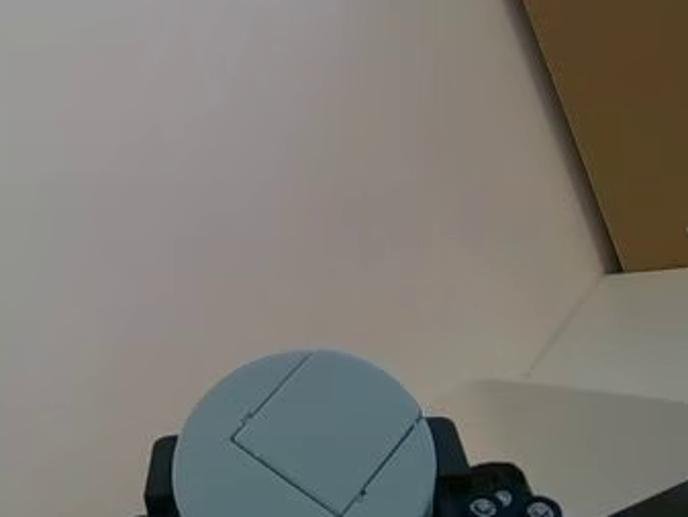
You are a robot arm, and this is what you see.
1. distance camera point (264, 131)
I need it in cm. Tell me briefly.
Roughly 60 centimeters from the viewpoint.
2. What is the depth value of point (319, 9)? I need it in cm. Tell me briefly.
Roughly 65 centimeters from the viewpoint.
3. From where this photo was taken, how far away is point (268, 295)? I need it in cm. Tell me briefly.
Around 59 centimeters.
4. Taking point (415, 497) as the reference, how far behind it is point (544, 139) in depth? I need it in cm. Tell me briefly.
73 centimeters farther.
5. In this photo, does point (560, 321) lie less than 100 centimeters from the point the shot was taken from?
yep
6. What distance is point (15, 305) from the camera at? I need it in cm. Tell me briefly.
Maybe 45 centimeters.
7. Quick check: how far is point (544, 139) from point (319, 9)? I need it in cm. Tell me briefly.
Roughly 35 centimeters in a straight line.
8. Calculate the distance from point (268, 295) to point (560, 321). I need it in cm. Tell me briefly.
Approximately 39 centimeters.
